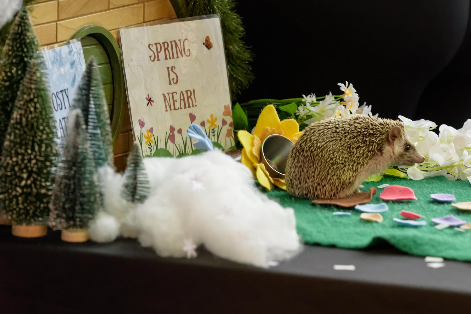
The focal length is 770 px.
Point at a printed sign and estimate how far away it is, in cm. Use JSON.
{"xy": [177, 84], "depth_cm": 101.5}
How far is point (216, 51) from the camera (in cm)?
105.6
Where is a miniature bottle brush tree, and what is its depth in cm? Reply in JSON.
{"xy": [75, 185], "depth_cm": 70.1}
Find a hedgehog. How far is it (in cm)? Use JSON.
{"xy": [346, 155], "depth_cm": 85.4}
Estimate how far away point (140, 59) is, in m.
0.971
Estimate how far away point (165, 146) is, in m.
0.998
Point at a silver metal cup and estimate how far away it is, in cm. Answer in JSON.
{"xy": [275, 154], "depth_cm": 97.1}
